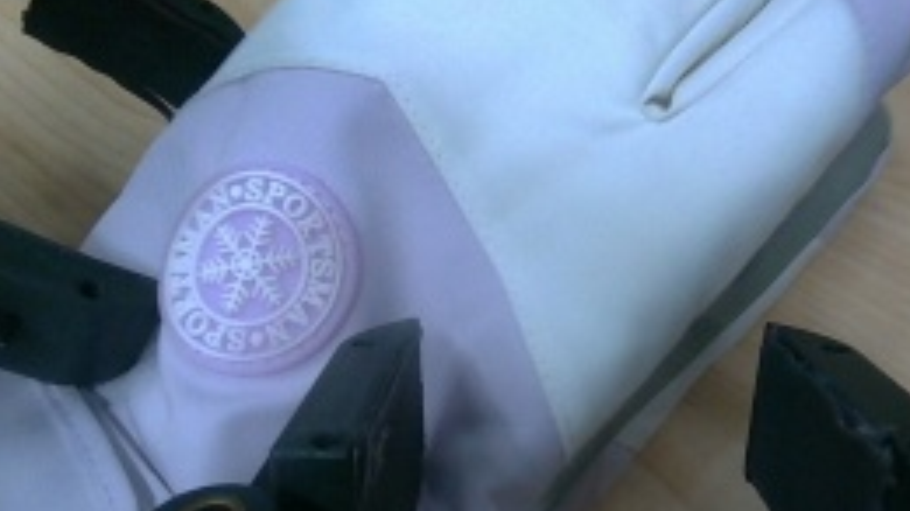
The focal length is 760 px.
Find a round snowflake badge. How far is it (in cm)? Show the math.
Position in the image: (260, 271)
Edge pixels: (259, 173), (259, 369)
Size in pixels = 369 - 173 = 196 px
Actual size ~ 2.7 cm
Depth = focal length * actual size / size in pixels = 760 * 2.7 / 196 = 10.5 cm
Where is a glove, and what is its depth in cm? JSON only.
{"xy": [526, 145], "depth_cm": 10.6}
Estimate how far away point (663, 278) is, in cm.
10.5
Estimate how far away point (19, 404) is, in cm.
12.8
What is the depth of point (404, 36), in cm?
11.4
